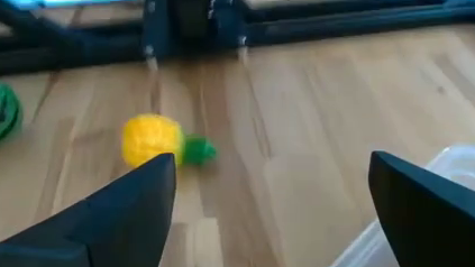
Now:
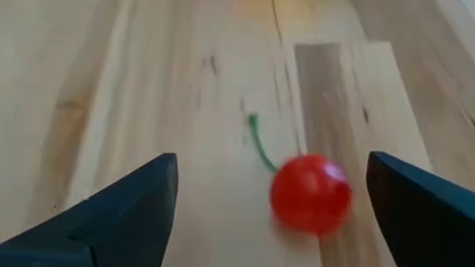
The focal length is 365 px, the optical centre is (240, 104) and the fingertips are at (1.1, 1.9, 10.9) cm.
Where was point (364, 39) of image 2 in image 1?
[202, 217]
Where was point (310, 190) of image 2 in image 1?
out of view
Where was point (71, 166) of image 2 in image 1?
out of view
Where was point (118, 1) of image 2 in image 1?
[54, 194]
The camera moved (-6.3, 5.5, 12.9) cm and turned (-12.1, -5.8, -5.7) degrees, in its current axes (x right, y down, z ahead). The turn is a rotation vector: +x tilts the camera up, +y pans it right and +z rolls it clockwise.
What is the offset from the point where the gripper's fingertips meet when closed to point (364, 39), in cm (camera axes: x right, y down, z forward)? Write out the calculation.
Match in image 1: (202, 217)
Lens distortion: small
Corrected for the turn = (202, 217) rotated by (12.1, 5.8, 5.7) degrees = (233, 134)
Parallax in x = 233 - 364 = -131 px
Pixels from centre = 233 - 240 = -7 px
Depth = (focal length × move right - pixels from centre × move ahead) / parallax = (365 × (-6.3) - (-7) × 12.9) / (-131) = (-2299.5 - (-90.3)) / (-131) = -2209.2 / (-131) = 16.9 cm
Right of the camera = (x - centre x) × depth / focal length = (364 - 240) × 16.9 / 365 = 5.7 cm
Down from the camera = (y - centre y) × depth / focal length = (39 - 104) × 16.9 / 365 = -3.0 cm
Offset = (right, down, depth) - fingertips = (5.7, -3.0, 16.9) - (1.1, 1.9, 10.9) = (4.6, -4.9, 6.0) cm
Is that point where the fingertips would close? no
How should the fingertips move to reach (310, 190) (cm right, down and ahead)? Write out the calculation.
Match in image 1: out of view, so can't triangulate
Depth ≈ 11.2 cm
Right of the camera = (x - centre x) × depth / focal length = (310 - 240) × 11.2 / 365 = 2.1 cm
Down from the camera = (y - centre y) × depth / focal length = (190 - 104) × 11.2 / 365 = 2.6 cm
Offset = (right, down, depth) - fingertips = (2.1, 2.6, 11.2) - (1.1, 1.9, 10.9) = (1.0, 0.7, 0.3) cm
Is that point where the fingertips would close? yes
